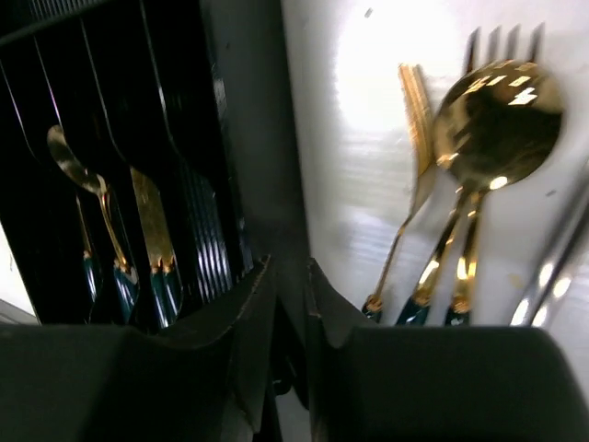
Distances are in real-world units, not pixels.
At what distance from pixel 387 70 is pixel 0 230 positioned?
42.4cm

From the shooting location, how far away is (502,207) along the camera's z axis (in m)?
0.142

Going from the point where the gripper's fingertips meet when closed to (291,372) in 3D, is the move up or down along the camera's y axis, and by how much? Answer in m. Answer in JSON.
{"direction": "down", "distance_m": 0.064}

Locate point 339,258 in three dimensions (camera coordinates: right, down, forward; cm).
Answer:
(1.9, 2.1, 18.6)

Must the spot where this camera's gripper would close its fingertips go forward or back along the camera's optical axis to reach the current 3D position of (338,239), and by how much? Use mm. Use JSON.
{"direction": "forward", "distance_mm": 34}

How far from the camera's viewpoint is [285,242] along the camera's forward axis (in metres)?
0.173

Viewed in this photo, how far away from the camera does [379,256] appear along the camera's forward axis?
0.175 metres

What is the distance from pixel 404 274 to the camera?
6.74 inches

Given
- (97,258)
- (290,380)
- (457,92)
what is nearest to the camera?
(457,92)

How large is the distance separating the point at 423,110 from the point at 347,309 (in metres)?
0.092

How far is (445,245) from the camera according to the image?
15.5cm

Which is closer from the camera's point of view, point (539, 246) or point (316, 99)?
point (539, 246)

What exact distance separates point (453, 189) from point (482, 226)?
0.020 meters

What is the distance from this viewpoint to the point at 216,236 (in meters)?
0.212

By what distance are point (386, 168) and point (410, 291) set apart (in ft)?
0.198

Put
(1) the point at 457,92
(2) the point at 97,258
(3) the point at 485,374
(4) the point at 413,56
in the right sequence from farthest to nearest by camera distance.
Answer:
(2) the point at 97,258 → (4) the point at 413,56 → (1) the point at 457,92 → (3) the point at 485,374

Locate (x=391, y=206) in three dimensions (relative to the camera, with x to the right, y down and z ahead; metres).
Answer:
(0.040, -0.005, 0.164)

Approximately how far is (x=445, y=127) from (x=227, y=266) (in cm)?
14.3

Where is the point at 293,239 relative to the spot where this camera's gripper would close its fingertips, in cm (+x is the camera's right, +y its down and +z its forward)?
(0.1, -0.8, 3.0)

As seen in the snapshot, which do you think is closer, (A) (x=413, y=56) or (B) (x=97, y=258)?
(A) (x=413, y=56)

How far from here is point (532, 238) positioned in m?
0.140

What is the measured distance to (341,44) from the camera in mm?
152

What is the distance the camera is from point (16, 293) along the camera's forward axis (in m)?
0.411

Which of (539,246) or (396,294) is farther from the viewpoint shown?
(396,294)

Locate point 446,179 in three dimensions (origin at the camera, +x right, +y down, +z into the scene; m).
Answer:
(0.060, -0.016, 0.149)

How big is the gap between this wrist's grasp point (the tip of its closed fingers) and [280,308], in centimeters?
3.3

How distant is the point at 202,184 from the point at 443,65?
0.443 feet
